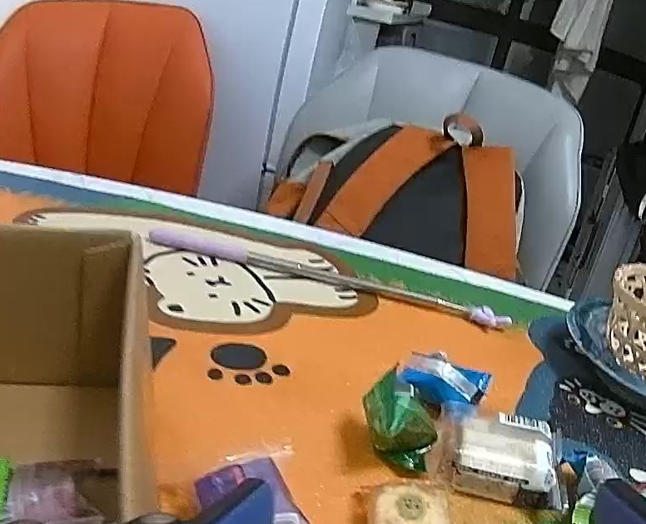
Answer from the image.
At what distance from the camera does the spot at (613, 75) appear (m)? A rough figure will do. 2.96 m
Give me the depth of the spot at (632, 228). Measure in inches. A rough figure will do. 68 in
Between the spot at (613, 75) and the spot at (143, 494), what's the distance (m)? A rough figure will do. 3.37 m
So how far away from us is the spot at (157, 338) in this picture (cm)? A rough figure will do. 41 cm
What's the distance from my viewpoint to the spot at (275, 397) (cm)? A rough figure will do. 37 cm
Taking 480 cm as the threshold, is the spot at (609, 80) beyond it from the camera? No
